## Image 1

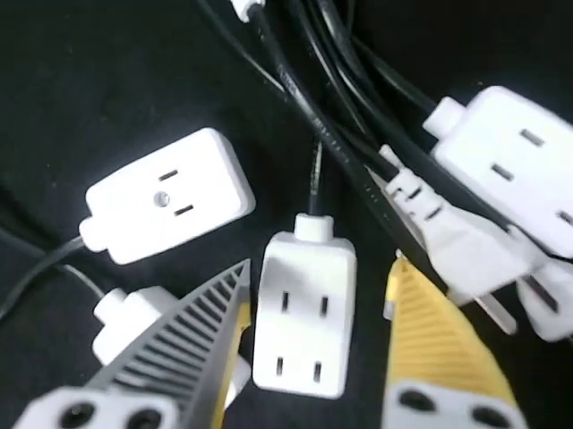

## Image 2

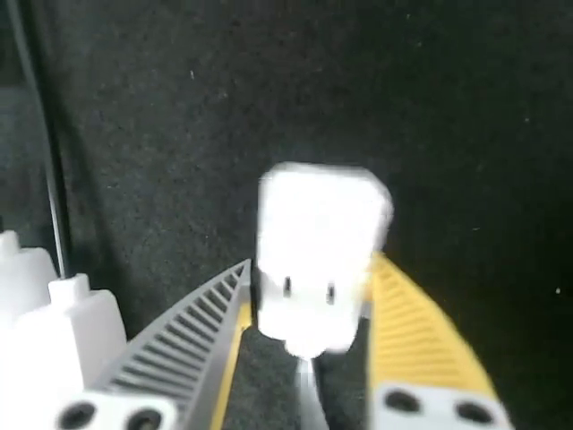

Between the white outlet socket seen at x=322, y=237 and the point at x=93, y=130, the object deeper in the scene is the point at x=93, y=130.
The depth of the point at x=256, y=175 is 12.4 cm.
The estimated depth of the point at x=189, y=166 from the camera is 12.7 cm.
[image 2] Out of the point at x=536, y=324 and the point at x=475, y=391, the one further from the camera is the point at x=536, y=324.
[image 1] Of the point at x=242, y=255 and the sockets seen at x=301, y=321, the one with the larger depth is the point at x=242, y=255.
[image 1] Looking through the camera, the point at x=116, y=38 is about 14.9 cm away.
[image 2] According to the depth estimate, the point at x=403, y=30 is 11.2 cm from the camera.
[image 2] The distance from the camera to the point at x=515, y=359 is 12.4 cm.
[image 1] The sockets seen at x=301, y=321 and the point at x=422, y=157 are 6.2 cm apart.
